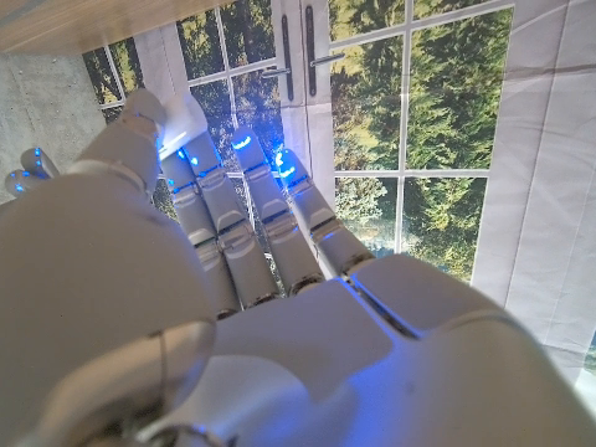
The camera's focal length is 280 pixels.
Operator: please estimate depth for pixel (581,30)
Tell me briefly.
Robot: Looks like 37.5 cm.
Operator: What's the depth of pixel (39,129) in this frame? Answer in a sentence.
Robot: Its depth is about 61.1 cm.
Operator: Give me the range from the camera to pixel (173,40). Tell me briefly.
Robot: 57.8 cm, roughly.
Operator: Between pixel (581,30) and pixel (502,220), how far is it? Answer in a sentence.
Robot: They're about 21.9 cm apart.
Operator: Can you tell me whether pixel (354,24) or pixel (312,122) is closer to the camera? Tell me briefly.
Robot: Should be pixel (354,24).
Operator: Let me know the depth of pixel (239,82). Tell me briefly.
Robot: Close to 55.5 cm.
